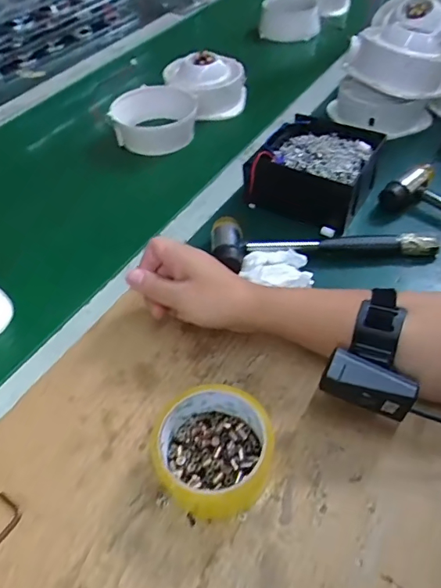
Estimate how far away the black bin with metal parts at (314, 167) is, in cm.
58.2
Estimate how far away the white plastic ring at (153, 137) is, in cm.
73.3
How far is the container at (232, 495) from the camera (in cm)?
36.4
